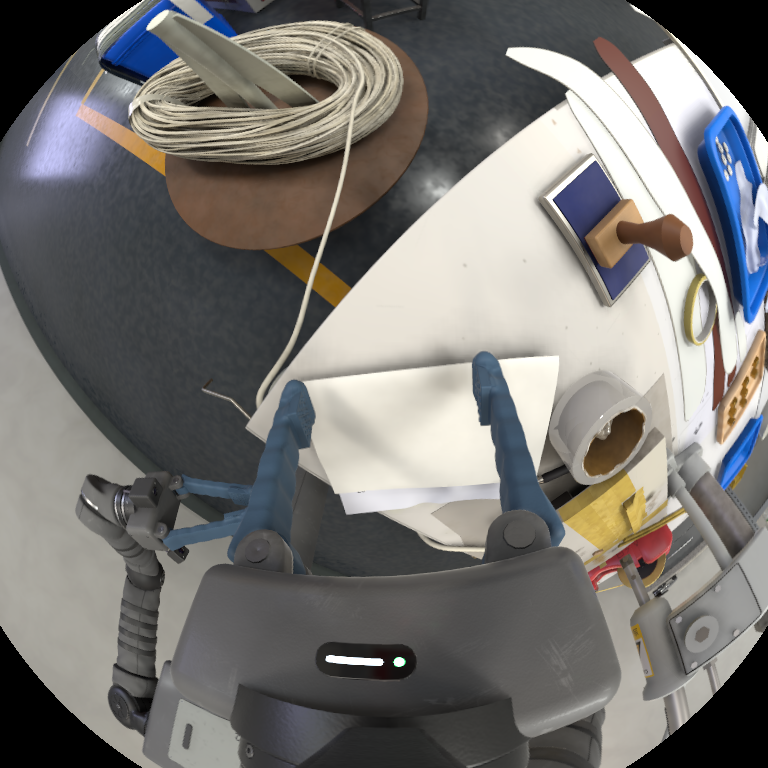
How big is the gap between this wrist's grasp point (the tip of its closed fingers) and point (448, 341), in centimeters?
6.0

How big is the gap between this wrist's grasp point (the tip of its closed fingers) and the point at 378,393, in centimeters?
3.1

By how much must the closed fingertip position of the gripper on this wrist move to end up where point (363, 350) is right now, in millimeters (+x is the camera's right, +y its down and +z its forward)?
(-19, -28, 28)

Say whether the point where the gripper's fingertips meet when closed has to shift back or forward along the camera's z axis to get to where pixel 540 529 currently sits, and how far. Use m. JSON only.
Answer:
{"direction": "back", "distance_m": 0.118}

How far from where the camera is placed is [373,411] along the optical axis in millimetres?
214

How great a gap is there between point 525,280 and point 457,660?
0.697 feet

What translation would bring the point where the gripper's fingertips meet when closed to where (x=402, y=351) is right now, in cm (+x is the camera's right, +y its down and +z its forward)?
(1.0, -2.7, 2.7)

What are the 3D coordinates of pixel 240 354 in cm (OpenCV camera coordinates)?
(-59.8, -12.3, 102.8)

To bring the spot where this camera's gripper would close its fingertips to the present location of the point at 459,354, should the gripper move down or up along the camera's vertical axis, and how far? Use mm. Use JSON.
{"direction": "up", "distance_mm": 25}

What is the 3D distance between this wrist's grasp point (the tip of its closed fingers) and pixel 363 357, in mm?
43

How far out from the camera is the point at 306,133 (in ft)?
1.08

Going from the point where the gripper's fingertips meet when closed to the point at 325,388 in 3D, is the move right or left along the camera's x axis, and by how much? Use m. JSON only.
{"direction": "left", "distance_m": 0.049}

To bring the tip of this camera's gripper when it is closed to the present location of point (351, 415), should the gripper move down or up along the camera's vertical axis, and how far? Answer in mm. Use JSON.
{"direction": "down", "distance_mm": 23}

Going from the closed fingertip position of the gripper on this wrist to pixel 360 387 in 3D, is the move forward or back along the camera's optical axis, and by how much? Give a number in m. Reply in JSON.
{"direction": "forward", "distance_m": 0.029}

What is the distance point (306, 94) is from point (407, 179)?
49.2 cm

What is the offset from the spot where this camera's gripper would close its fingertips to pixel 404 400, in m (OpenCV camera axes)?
(0.012, 0.010, 0.031)

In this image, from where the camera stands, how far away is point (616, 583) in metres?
1.14

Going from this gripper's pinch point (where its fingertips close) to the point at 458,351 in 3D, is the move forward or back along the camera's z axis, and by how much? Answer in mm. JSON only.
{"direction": "forward", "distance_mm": 26}

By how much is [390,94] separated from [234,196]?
1.331 ft

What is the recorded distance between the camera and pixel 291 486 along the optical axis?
115 mm
